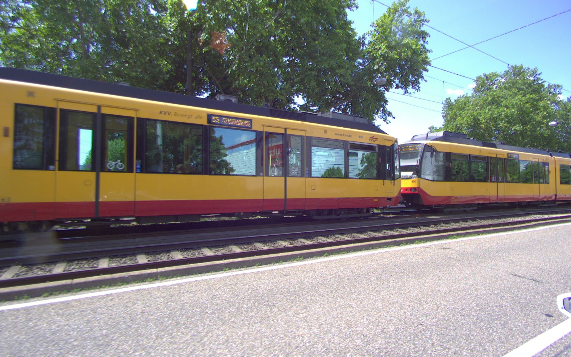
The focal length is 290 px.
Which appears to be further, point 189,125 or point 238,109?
point 238,109

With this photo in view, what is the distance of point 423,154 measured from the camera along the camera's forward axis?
47.5 ft

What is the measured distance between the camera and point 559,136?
158 feet

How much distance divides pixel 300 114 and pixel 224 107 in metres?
2.69

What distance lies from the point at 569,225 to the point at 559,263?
650 cm

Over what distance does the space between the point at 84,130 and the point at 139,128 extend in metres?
2.58

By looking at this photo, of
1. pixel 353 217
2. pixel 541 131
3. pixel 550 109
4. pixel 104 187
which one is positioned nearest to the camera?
pixel 104 187

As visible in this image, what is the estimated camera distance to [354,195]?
1083 cm

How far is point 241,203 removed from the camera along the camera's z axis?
860 centimetres

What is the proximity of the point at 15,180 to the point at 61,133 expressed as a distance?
1249 millimetres

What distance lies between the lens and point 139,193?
720 centimetres

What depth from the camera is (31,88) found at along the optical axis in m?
6.23

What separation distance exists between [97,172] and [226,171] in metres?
3.11

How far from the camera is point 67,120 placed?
651cm

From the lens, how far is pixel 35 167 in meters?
6.27

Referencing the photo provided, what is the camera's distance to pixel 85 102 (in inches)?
263

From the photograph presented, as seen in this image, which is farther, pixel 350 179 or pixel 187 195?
pixel 350 179

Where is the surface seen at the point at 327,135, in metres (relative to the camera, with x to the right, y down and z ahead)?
(1.41, -1.52, 10.26)

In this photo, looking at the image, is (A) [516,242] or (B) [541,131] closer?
(A) [516,242]

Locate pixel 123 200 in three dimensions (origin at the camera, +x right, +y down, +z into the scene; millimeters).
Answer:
(-3916, 447, 7002)

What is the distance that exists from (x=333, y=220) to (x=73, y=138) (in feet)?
27.2

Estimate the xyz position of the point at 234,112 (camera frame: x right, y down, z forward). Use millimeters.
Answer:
(-1552, -1907, 8537)

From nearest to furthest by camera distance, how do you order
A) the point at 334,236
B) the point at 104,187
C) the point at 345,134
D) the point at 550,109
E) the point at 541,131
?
the point at 104,187
the point at 334,236
the point at 345,134
the point at 541,131
the point at 550,109
